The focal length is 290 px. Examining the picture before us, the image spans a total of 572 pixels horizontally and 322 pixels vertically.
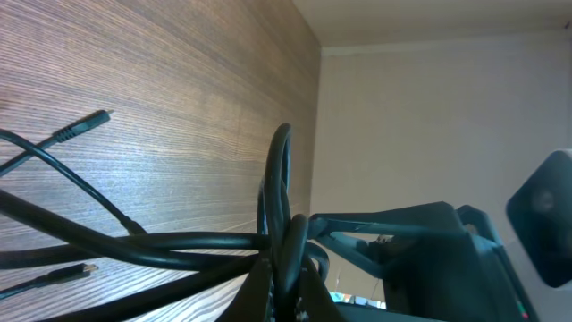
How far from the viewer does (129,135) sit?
31.0cm

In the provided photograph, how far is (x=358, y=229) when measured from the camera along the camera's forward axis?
0.491 ft

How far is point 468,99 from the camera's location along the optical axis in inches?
30.45

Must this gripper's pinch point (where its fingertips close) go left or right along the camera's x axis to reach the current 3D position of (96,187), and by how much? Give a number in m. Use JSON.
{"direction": "left", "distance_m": 0.185}

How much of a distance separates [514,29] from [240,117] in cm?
73.9

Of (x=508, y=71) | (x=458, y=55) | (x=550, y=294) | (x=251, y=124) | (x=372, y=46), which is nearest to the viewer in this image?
(x=550, y=294)

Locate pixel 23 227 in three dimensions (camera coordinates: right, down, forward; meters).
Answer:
(-0.209, 0.052, 0.227)

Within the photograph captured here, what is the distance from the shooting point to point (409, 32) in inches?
31.22

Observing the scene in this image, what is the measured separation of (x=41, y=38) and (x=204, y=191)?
0.263 meters

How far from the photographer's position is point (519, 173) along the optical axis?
0.723 m

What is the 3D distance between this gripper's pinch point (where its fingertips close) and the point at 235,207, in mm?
440

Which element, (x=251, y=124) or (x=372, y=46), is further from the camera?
(x=372, y=46)

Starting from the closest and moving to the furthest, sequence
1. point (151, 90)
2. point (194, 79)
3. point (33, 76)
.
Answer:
1. point (33, 76)
2. point (151, 90)
3. point (194, 79)

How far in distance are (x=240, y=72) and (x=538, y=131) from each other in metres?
0.736

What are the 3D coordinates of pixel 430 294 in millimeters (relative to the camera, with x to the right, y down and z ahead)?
(78, 72, 155)

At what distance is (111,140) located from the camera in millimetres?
291

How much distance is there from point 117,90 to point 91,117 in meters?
0.040

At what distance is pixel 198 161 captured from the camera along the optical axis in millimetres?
420

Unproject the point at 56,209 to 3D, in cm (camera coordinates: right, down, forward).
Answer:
(-20.0, 4.1, 24.8)

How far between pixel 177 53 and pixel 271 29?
0.294 m

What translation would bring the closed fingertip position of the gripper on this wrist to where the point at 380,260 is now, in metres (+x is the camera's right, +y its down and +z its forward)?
(0.058, 0.027, 0.082)

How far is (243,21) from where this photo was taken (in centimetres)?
50.3

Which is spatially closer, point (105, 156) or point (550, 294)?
point (550, 294)

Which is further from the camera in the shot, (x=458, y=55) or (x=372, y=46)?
(x=372, y=46)

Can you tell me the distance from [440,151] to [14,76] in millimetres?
861

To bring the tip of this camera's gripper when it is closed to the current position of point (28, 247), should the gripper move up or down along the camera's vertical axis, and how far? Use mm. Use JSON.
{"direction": "down", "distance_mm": 35}

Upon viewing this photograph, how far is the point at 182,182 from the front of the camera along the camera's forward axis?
0.393 meters
